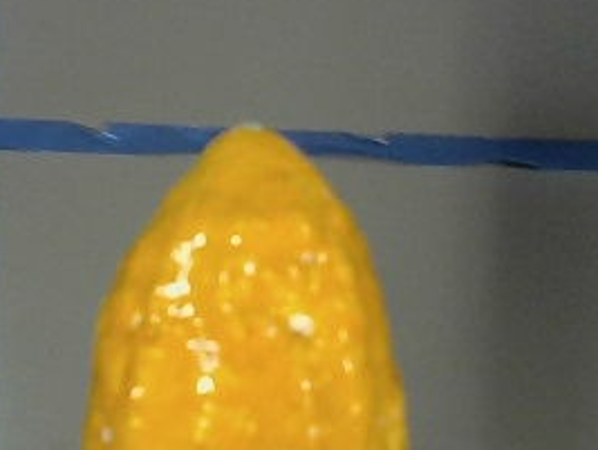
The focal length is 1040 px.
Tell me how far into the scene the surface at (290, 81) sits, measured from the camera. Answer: approx. 13 in
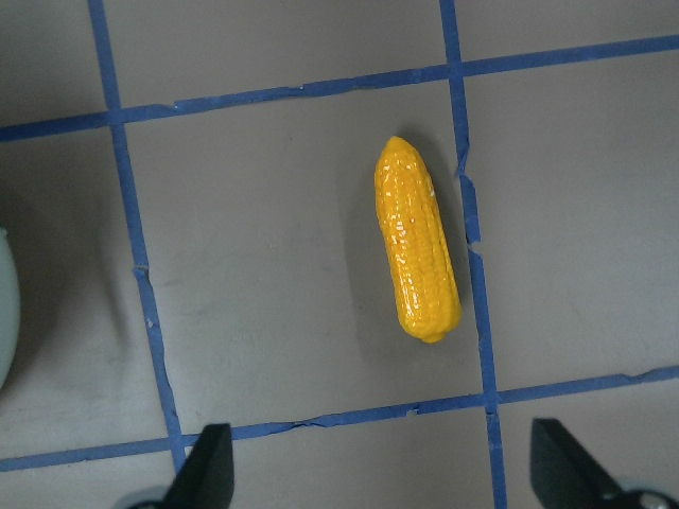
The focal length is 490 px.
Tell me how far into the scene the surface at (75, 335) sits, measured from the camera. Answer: approx. 14 in
